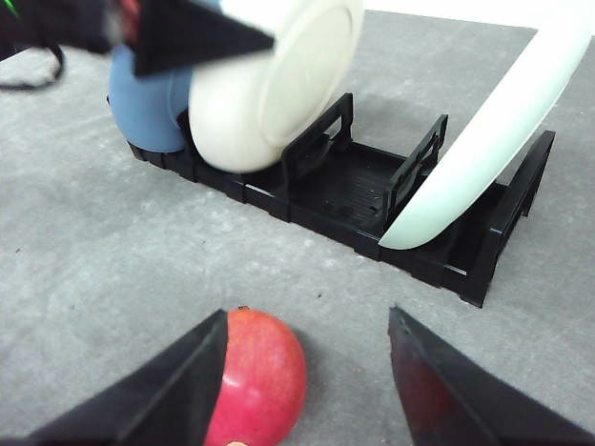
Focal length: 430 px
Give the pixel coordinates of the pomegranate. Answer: 265,374
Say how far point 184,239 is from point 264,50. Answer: About 0.20 m
